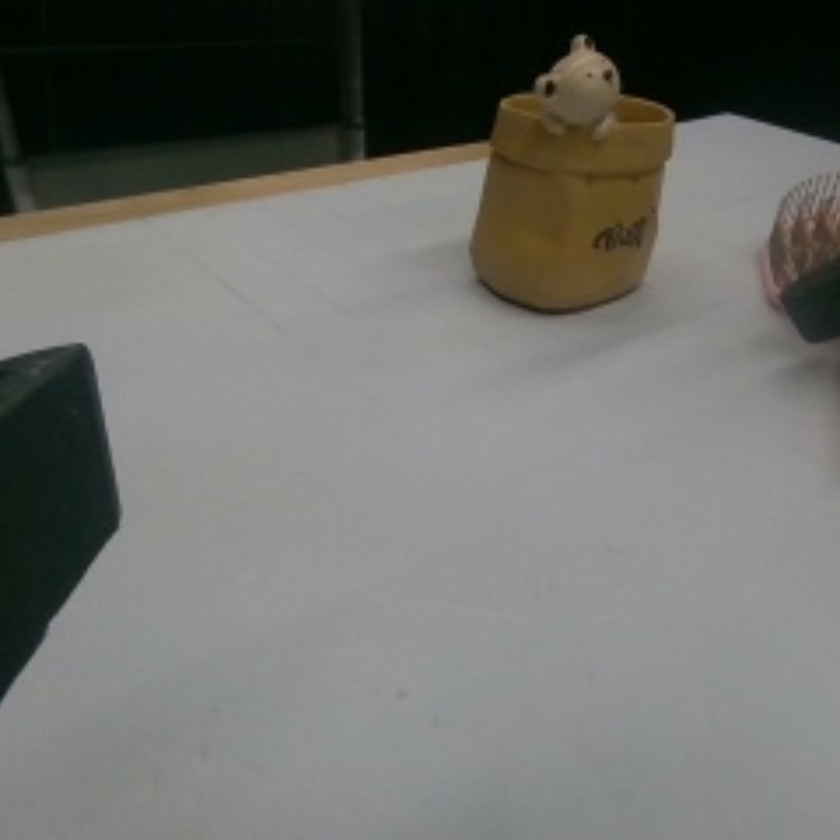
In reality, the pot seen at (568, 201) is 7.5 cm wide.
